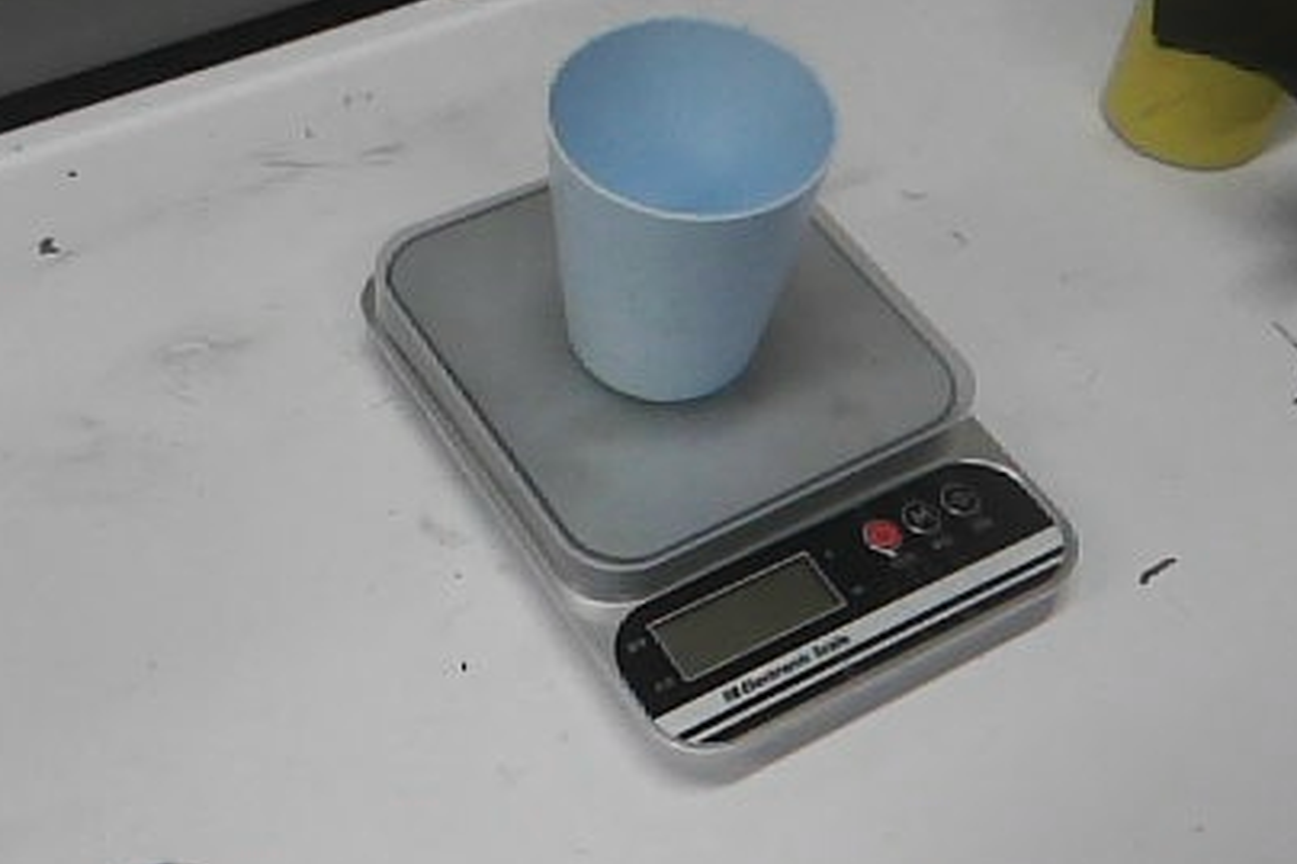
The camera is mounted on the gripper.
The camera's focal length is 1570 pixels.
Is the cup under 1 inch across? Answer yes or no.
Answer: No.
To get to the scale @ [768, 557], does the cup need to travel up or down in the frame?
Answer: Down.
